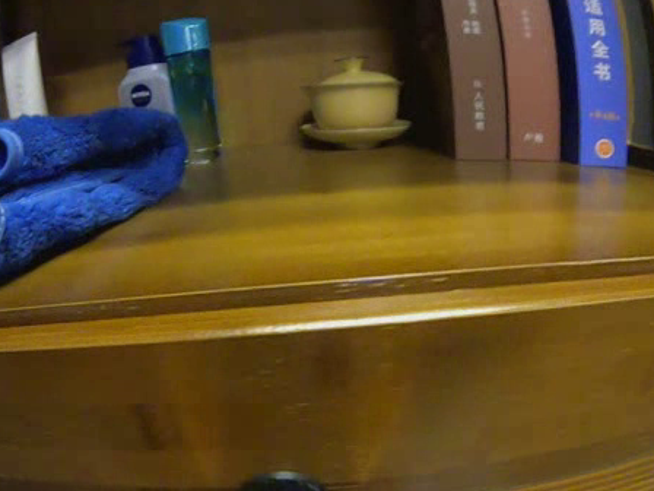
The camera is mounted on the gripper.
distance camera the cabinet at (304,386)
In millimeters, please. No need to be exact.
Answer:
107
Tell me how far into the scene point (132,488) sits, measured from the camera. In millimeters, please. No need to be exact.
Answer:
114
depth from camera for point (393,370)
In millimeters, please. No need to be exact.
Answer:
107
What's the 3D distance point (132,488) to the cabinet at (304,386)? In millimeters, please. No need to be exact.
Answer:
68
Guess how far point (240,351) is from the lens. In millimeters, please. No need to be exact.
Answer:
103
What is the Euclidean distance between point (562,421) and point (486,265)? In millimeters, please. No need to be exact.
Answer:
56
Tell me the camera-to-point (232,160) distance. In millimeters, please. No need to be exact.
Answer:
356
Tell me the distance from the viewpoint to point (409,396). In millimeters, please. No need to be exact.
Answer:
110
